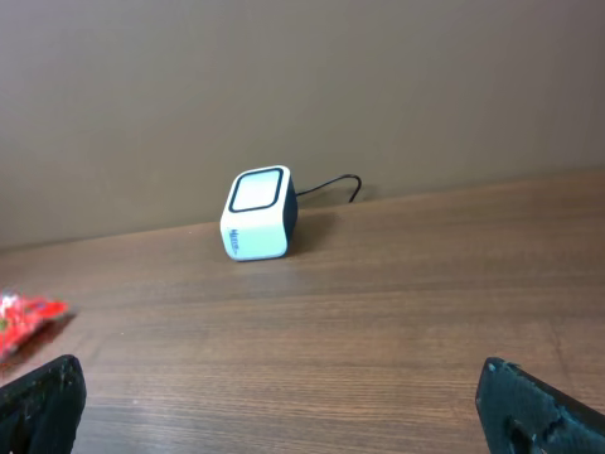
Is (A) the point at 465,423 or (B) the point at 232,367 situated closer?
(A) the point at 465,423

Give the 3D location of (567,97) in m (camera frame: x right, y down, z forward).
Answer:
(0.328, -0.160, 0.520)

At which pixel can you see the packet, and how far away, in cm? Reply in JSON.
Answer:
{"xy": [5, 323], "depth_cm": 48.1}

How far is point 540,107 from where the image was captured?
20.92 inches

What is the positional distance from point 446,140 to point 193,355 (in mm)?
430

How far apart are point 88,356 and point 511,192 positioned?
21.70 inches

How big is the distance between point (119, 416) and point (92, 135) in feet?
1.654

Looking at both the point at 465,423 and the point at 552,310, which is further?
the point at 552,310

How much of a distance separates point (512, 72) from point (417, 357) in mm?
387

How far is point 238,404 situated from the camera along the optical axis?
0.332 meters

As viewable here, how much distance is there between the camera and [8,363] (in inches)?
18.16

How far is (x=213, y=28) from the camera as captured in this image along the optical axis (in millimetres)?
560

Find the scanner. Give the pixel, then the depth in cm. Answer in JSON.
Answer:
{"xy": [259, 216], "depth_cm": 52.1}

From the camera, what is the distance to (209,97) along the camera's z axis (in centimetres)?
61.0

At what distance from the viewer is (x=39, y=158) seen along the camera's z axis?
0.725 m

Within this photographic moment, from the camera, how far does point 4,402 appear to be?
6.7cm

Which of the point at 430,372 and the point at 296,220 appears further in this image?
the point at 296,220

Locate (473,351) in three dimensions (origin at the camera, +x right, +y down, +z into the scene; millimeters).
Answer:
(133, 97, 327)

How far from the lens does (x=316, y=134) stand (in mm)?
605
